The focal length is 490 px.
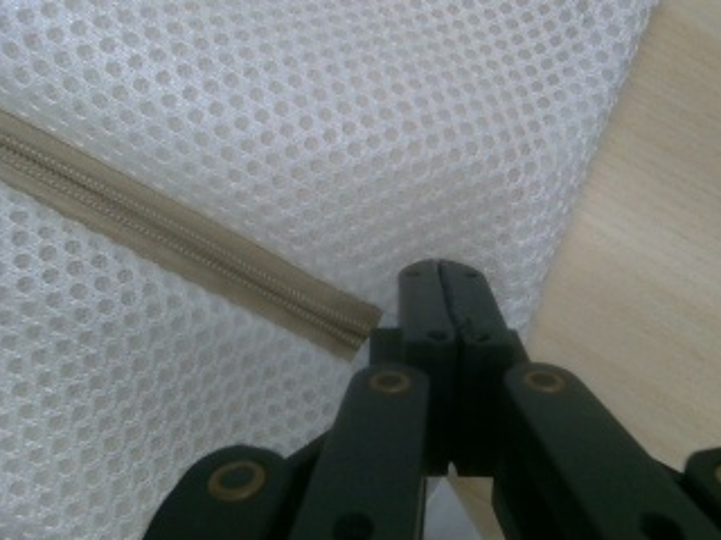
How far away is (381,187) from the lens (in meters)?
0.103

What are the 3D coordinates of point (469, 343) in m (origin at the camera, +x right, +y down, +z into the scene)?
(0.016, 0.011, 0.072)

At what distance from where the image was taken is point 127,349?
10.2 cm

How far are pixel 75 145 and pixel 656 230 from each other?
151 mm

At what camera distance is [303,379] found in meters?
0.105

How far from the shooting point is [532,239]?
106mm

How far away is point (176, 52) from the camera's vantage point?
0.105 meters

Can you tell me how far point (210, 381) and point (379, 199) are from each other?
2.04 inches

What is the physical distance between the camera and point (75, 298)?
0.101 m

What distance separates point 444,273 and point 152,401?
0.065 m

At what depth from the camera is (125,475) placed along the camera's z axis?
10.3 cm

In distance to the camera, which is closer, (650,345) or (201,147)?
(201,147)

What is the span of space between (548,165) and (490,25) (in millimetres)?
35

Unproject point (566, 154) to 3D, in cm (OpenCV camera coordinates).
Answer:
(4.6, -2.6, 10.5)

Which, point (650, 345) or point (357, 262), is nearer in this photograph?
point (357, 262)

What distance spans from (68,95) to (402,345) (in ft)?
0.277

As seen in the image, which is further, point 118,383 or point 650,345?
point 650,345

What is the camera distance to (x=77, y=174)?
10.2cm

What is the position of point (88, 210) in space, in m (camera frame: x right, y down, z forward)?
(-0.055, -0.012, 0.102)

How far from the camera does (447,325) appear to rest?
0.255ft

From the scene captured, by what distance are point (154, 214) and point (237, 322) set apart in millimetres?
28
